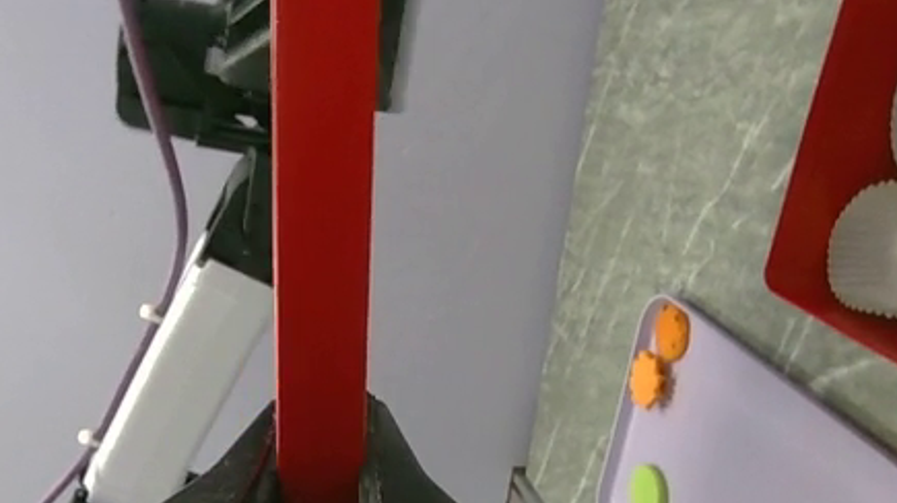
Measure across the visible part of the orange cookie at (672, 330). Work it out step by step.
Actual span: about 4.1 cm
Endpoints: (672, 306), (672, 361)
Apparent span = 361 - 306 = 55 px
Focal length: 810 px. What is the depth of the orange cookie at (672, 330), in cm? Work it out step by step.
Distance = focal length * actual span / apparent span = 810 * 4.1 / 55 = 60.4 cm
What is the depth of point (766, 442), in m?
0.494
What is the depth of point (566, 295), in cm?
81.5
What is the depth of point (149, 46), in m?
0.402
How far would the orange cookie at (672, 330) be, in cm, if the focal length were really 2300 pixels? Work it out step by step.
Distance = focal length * actual span / apparent span = 2300 * 4.1 / 55 = 171.5 cm
